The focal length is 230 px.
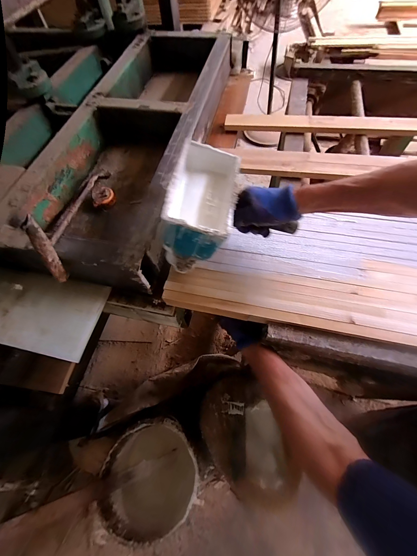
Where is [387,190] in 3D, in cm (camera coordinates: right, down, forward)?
(23.8, -11.7, 30.3)

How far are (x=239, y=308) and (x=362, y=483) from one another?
10.45 inches

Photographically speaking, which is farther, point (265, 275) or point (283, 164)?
point (283, 164)

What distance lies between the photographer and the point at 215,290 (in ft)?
1.460

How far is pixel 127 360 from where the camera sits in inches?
50.34

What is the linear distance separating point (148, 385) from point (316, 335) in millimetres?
783

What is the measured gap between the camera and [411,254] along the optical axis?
452mm

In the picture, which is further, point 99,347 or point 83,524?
point 99,347

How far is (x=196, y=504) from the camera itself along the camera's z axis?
3.196 feet

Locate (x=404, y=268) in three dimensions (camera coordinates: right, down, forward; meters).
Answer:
(0.375, -0.018, 0.439)

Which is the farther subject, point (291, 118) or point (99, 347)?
point (99, 347)

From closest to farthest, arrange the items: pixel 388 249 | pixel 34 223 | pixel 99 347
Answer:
pixel 34 223 → pixel 388 249 → pixel 99 347

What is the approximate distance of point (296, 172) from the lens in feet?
2.046

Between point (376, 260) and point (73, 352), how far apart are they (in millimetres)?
620

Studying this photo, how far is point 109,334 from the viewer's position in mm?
1327

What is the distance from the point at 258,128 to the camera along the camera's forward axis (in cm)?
73.6

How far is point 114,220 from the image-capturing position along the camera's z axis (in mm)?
575

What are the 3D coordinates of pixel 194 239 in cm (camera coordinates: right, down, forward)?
(-2.2, -5.9, 34.7)

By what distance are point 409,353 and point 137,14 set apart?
1337mm

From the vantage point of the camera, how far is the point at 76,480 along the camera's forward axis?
3.416 ft

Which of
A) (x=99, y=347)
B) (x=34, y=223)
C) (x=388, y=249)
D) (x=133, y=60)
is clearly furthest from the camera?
(x=99, y=347)

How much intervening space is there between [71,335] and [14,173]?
42.3cm

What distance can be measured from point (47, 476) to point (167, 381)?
27.44 inches
